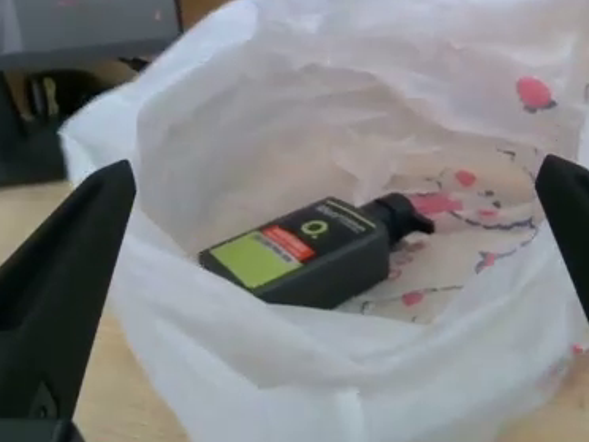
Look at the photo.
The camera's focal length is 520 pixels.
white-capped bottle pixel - not in frame
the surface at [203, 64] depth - 24.0 cm
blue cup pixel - blue cup not found
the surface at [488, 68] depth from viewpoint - 37.8 cm
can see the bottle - yes
